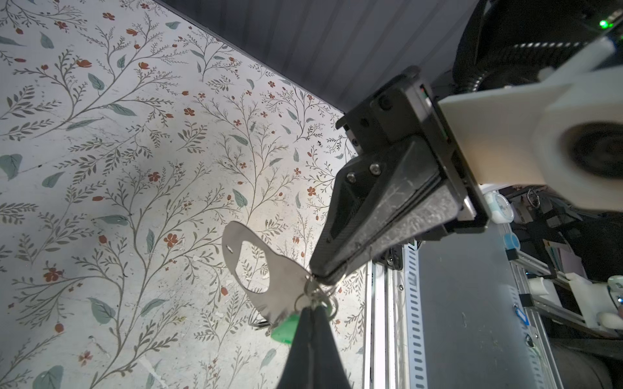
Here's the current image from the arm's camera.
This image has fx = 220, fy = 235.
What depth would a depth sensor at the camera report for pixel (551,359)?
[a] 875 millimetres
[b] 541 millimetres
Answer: [b] 541 millimetres
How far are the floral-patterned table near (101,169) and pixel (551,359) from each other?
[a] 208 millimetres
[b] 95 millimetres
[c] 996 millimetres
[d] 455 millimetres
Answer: [c] 996 millimetres
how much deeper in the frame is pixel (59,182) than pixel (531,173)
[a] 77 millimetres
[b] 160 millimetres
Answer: [b] 160 millimetres
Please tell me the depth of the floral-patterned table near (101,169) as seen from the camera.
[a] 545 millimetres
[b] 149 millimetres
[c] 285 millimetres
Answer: [c] 285 millimetres
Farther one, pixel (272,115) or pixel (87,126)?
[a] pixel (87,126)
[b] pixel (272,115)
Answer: [b] pixel (272,115)
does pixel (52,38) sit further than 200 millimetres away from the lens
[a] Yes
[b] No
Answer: [a] Yes
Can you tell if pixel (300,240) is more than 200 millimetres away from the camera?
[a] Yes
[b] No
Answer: [a] Yes
